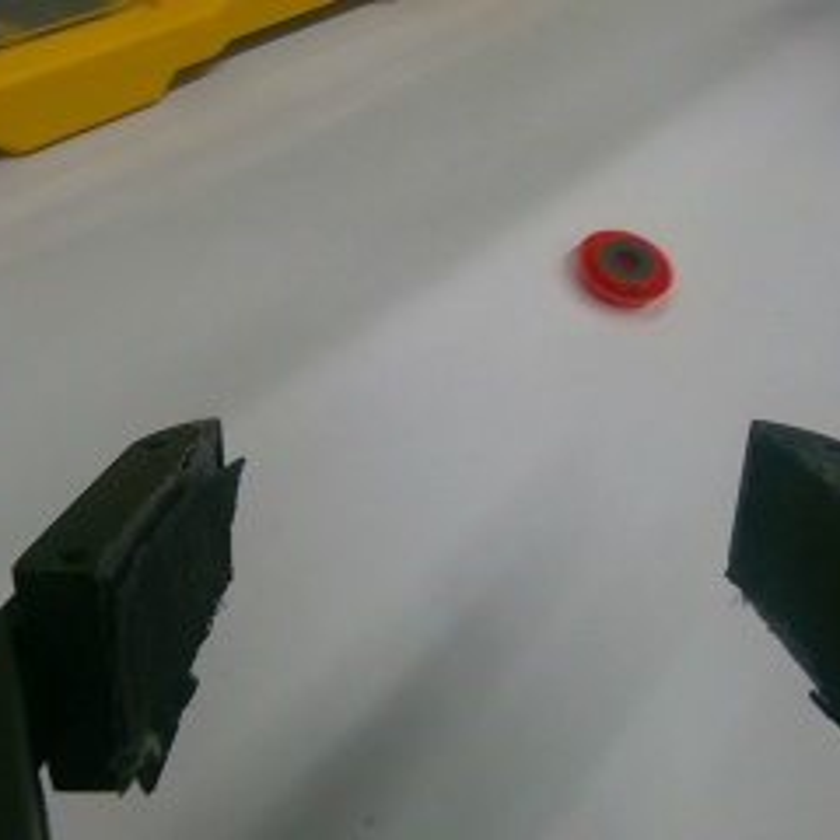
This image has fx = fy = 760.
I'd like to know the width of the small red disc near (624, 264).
2.7 centimeters
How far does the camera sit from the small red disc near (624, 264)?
It's roughly 22.9 centimeters from the lens.
